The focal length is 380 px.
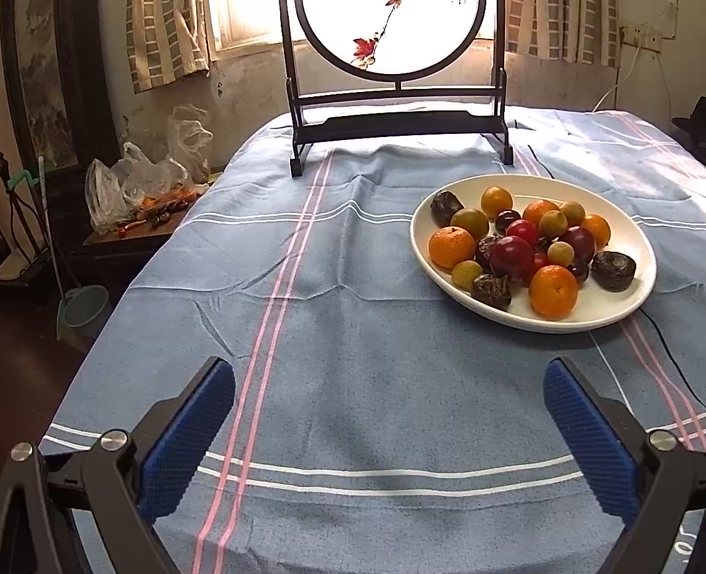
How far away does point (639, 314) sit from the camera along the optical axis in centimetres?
27.9

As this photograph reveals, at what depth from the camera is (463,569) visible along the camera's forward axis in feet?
0.515

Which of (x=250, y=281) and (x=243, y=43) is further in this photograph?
(x=243, y=43)

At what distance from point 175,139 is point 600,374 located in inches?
52.00

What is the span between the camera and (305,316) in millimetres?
335

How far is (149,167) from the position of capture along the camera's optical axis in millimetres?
1129

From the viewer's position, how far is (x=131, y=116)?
4.223ft

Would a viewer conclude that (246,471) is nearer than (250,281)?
Yes

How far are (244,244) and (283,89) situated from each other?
1.022 m

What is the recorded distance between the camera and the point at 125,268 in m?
1.125

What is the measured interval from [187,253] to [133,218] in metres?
0.894

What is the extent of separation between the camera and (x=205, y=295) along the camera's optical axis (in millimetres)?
363

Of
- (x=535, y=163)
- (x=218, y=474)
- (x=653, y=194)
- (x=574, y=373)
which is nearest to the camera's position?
(x=574, y=373)

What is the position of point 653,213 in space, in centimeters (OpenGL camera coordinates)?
(41.6, 9.4, -40.0)

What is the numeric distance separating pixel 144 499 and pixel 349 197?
1.429 feet

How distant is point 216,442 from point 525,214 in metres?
0.353

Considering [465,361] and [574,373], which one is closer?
[574,373]

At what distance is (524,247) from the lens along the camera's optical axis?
11.60 inches

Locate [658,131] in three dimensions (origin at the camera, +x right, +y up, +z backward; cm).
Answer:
(69.1, 34.3, -59.9)

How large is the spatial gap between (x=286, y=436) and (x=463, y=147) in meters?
0.551

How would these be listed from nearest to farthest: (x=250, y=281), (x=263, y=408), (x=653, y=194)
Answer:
(x=263, y=408) < (x=250, y=281) < (x=653, y=194)

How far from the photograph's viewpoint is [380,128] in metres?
0.590

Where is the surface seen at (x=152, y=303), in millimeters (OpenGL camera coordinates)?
(-209, -21, -356)
